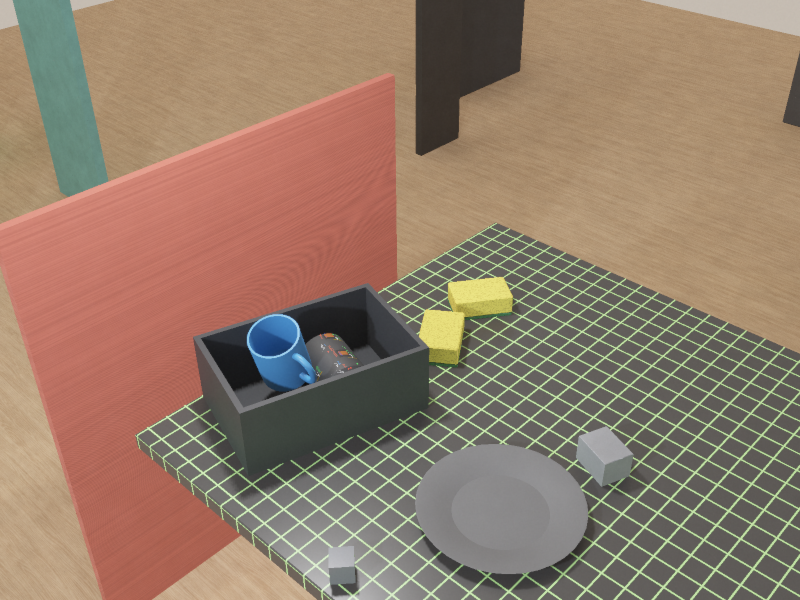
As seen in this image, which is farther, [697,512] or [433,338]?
[433,338]

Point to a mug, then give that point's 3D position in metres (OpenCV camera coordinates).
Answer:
[278, 341], at (-0.188, 0.064, 1.414)

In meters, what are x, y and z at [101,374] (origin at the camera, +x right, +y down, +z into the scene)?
(-0.549, 0.137, 1.680)

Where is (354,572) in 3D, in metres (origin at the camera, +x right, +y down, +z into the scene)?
(-0.057, 0.342, 1.147)

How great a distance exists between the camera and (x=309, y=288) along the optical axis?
6.612 ft

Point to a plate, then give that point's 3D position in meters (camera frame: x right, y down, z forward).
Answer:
[501,509], at (0.139, 0.287, 1.253)

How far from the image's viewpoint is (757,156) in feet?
12.587

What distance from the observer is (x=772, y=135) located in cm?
400.5

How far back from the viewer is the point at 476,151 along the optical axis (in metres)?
3.900

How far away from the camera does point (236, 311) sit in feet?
6.152

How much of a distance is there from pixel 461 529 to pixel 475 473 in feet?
0.340

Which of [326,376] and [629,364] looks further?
[629,364]

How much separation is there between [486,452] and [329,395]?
0.797ft

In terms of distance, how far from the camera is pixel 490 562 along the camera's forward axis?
3.829 feet

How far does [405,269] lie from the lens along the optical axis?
3142 mm

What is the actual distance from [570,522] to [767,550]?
0.256 m

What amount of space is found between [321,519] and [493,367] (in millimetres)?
418

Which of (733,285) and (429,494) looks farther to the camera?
(733,285)

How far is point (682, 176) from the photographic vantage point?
369.3 centimetres
